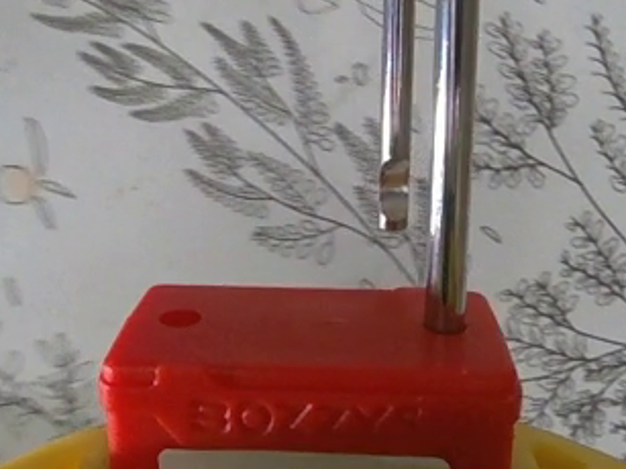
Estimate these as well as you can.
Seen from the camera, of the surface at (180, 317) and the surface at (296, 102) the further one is the surface at (296, 102).
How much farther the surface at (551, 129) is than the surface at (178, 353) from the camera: 0.091 m.
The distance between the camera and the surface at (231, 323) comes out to 0.080 m.
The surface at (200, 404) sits 0.072 m from the camera.
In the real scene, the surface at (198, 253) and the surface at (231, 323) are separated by 0.084 m, point to point.
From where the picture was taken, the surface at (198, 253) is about 0.162 m away.
